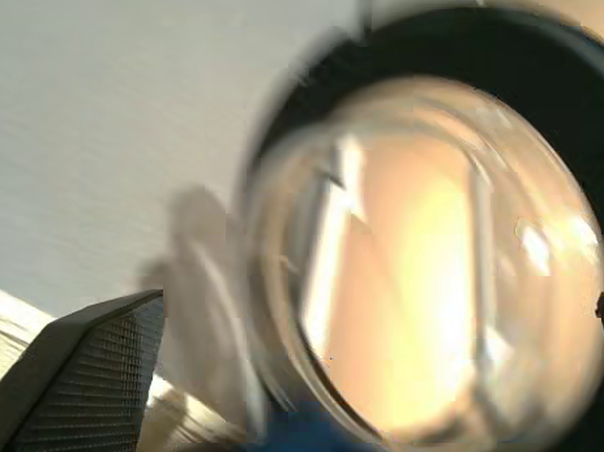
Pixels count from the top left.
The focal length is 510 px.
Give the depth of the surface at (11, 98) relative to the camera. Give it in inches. 29.7
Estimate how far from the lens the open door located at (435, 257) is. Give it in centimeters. 32.9
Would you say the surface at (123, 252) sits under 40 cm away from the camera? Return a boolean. false
